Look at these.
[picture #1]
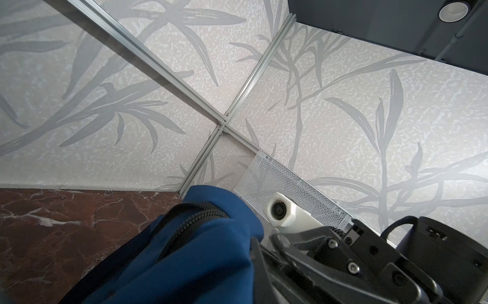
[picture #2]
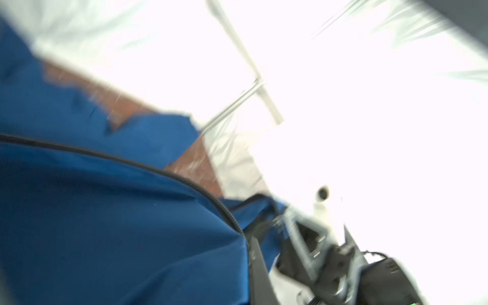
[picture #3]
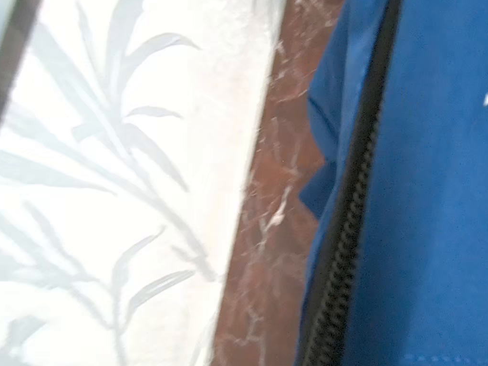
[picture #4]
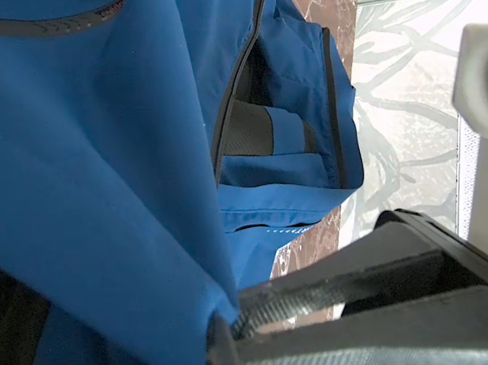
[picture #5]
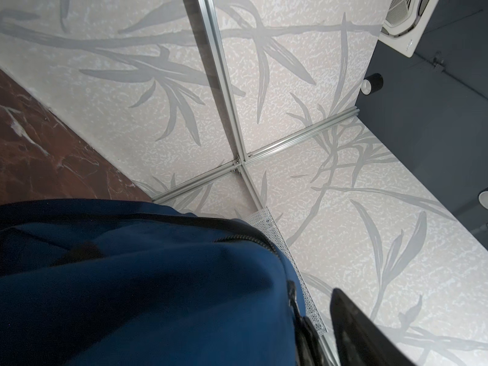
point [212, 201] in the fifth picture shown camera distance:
33in
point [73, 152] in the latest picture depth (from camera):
19in
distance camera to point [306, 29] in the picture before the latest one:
18in
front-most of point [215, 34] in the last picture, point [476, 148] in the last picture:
point [215, 34] in the last picture
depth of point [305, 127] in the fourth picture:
17in
